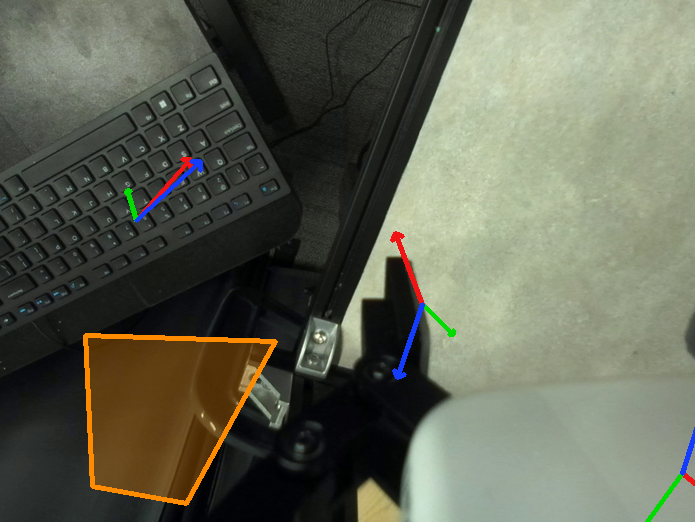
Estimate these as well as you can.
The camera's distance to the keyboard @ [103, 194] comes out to 44.7 centimeters.
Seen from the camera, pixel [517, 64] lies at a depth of 25.8 centimeters.
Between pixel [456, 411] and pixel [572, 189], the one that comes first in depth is pixel [456, 411].
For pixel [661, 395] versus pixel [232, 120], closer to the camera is pixel [661, 395].
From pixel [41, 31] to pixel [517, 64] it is 36.9 centimeters.
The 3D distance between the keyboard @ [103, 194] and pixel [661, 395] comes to 45.8 centimeters.
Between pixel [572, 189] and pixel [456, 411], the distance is 24.2 centimeters.
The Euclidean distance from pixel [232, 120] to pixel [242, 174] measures 4.4 centimeters.
